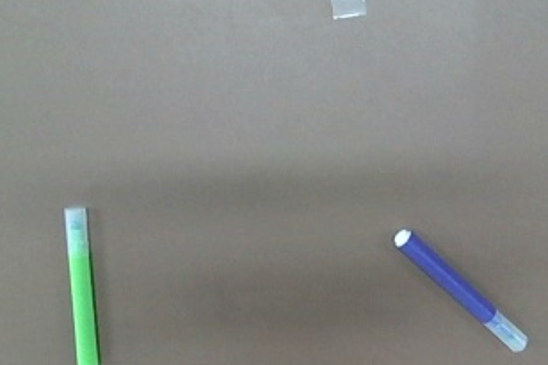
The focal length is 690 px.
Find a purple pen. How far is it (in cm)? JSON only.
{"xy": [458, 291], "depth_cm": 52.0}
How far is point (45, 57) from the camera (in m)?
0.497
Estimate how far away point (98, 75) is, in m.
0.498
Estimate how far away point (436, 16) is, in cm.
48.9
